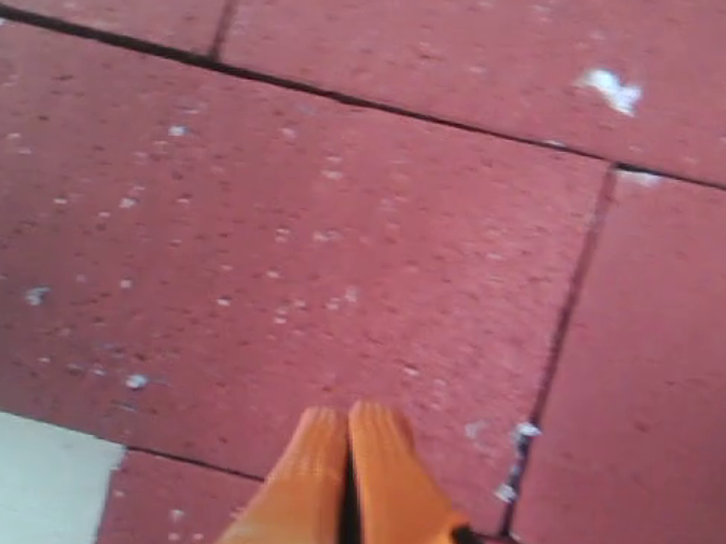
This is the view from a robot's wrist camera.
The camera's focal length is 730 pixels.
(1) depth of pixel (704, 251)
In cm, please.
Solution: Its depth is about 21.6 centimetres.
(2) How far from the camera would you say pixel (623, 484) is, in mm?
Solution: 221 millimetres or so.
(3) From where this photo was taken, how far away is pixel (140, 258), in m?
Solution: It's 0.226 metres away.
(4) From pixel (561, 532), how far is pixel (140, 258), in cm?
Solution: It comes to 15.4 centimetres.
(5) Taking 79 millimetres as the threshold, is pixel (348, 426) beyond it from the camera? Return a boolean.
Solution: true
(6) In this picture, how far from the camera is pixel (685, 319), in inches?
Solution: That's 8.6 inches.
